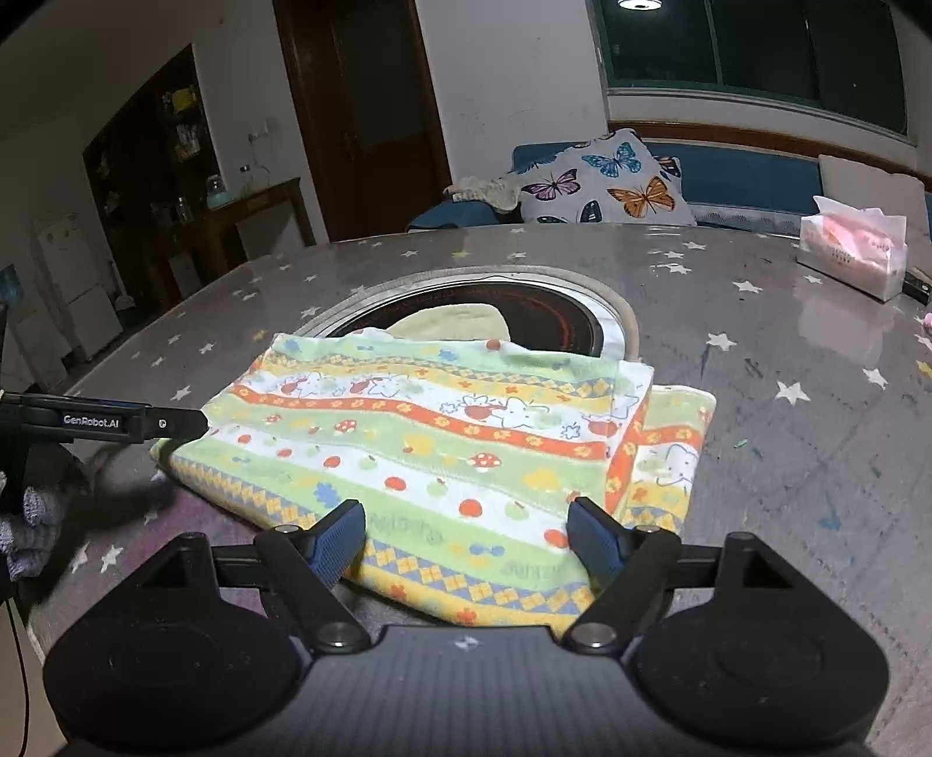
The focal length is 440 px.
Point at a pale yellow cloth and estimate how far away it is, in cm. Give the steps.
Position in the image: (455, 324)
Opposite edges: (397, 321), (505, 322)
Size in pixels = sqrt((505 - 397)**2 + (322 - 321)**2) = 108 px
Real size ~ 9.0 cm
Distance = focal length * real size / size in pixels = 440 * 9.0 / 108 = 36.7 cm
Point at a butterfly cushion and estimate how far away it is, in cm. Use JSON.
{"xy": [606, 187], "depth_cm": 135.3}
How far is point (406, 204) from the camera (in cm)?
225.0
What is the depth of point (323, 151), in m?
2.118
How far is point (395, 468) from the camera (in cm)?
19.2
